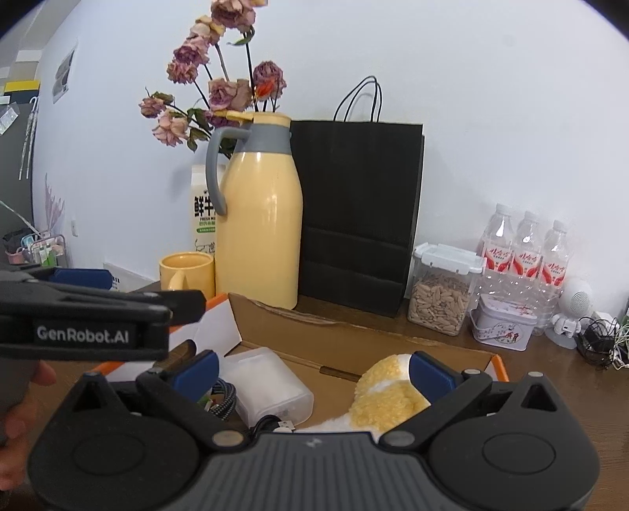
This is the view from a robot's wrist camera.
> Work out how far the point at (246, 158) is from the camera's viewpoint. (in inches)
around 15.1 in
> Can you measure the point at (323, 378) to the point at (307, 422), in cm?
around 7.2 cm
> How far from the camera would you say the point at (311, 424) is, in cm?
around 26.1 cm
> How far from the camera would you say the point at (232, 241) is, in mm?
around 414 mm
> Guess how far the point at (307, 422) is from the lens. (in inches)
around 10.3 in
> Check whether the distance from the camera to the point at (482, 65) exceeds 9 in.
yes
